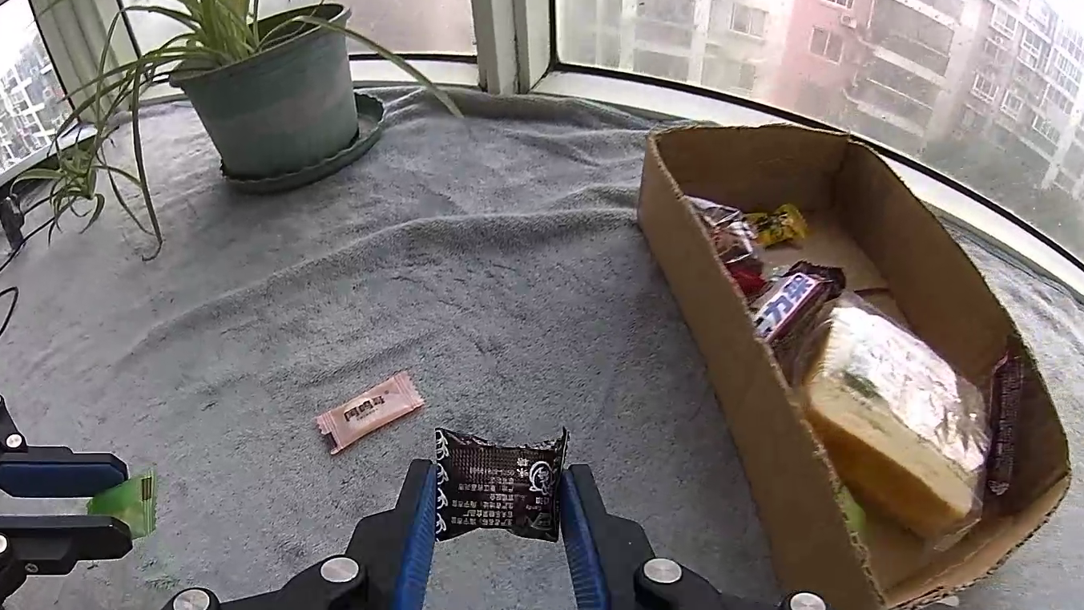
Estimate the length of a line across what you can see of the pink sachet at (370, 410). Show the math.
True span ≈ 4.7 cm
Opposite edges: (324, 435), (414, 388)
Span in the image = √((414 − 324)² + (435 − 388)²) = 102 px
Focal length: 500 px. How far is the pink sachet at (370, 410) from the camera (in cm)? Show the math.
Distance from the camera = focal length × true span ÷ span in the image = 500 × 4.7 ÷ 102 = 23.0 cm
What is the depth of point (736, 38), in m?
0.302
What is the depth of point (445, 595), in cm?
16.9
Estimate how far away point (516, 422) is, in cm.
21.1
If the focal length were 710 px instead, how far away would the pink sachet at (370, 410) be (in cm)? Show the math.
Distance from the camera = focal length × true span ÷ span in the image = 710 × 4.7 ÷ 102 = 32.7 cm
